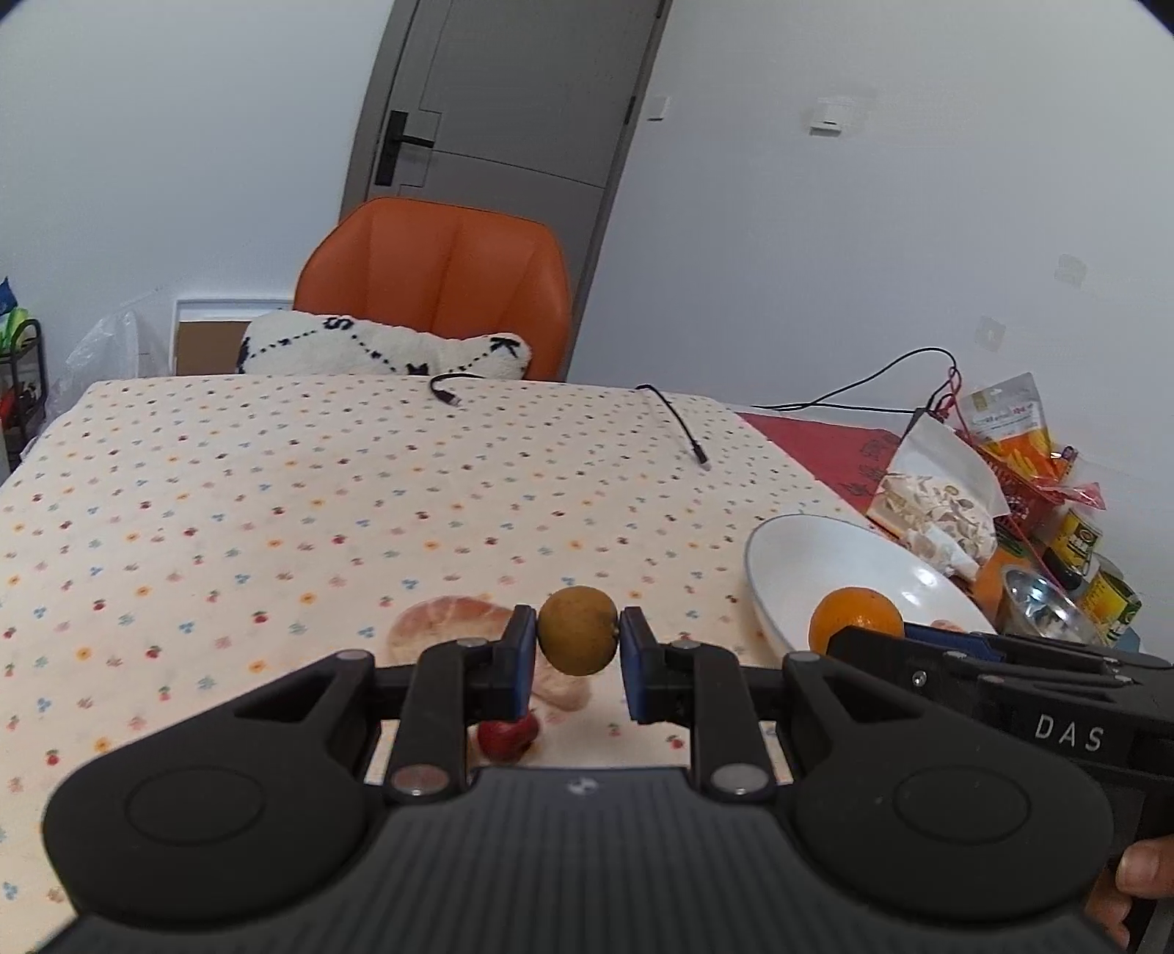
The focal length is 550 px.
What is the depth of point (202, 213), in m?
1.114
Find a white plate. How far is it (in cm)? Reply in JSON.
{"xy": [800, 558], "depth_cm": 34.4}
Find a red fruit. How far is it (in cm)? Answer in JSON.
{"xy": [503, 740], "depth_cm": 18.2}
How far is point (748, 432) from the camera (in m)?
0.605
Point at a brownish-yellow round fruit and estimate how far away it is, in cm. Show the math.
Location: (577, 621)
Edges: (577, 585), (577, 675)
Span in pixels = 675 - 585 = 90 px
True span ≈ 2.5 cm
Distance = focal length · true span / span in pixels = 550 · 2.5 / 90 = 15.3 cm
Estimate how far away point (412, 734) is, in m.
0.070
